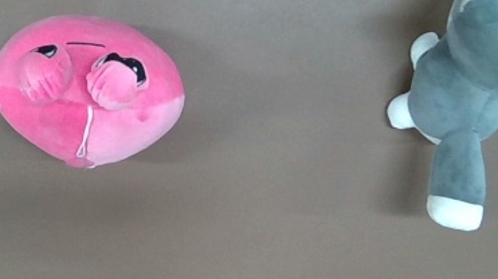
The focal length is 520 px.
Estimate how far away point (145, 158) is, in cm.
61.5
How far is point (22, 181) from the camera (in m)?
0.62
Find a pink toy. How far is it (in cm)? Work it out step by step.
Location: (85, 87)
Opposite edges: (11, 37), (159, 136)
Span in pixels = sqrt((159 - 11)^2 + (136 - 37)^2) = 178 px
Actual span: about 16.9 cm
Depth = focal length * actual span / span in pixels = 520 * 16.9 / 178 = 49.4 cm
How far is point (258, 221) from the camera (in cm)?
62.9
